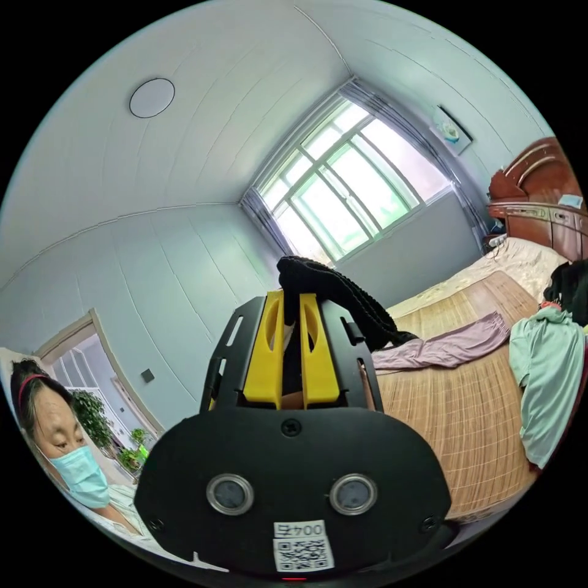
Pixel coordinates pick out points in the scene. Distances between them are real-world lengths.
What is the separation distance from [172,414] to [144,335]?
90.7 cm

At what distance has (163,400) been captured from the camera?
1277 mm

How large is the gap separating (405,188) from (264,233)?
2658 millimetres

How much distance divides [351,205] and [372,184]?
494mm

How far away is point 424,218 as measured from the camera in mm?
1857

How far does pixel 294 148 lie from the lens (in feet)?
7.764

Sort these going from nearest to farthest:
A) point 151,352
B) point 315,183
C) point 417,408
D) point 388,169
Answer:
point 417,408 < point 151,352 < point 388,169 < point 315,183

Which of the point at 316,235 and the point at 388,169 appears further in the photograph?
the point at 316,235

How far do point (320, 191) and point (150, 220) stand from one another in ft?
9.223

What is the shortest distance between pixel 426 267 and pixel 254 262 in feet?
9.209

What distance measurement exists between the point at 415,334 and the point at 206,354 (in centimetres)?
215.9

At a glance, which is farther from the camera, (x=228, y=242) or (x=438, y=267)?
(x=228, y=242)

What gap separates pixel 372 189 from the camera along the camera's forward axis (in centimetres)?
218.7

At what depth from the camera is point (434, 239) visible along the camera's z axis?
6.134ft

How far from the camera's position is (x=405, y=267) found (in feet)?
7.400

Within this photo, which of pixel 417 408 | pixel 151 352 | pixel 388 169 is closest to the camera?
pixel 417 408

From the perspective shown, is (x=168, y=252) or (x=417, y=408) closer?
(x=417, y=408)

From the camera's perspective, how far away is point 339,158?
2.215 meters

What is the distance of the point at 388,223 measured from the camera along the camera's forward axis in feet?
7.454

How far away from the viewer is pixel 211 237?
251.2 centimetres

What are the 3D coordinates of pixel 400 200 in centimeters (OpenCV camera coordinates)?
(160.6, -145.8, 202.7)

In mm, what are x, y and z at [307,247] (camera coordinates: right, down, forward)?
(253, -974, 3192)

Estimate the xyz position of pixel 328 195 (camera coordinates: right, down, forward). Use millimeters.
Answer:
(594, -1750, 2597)
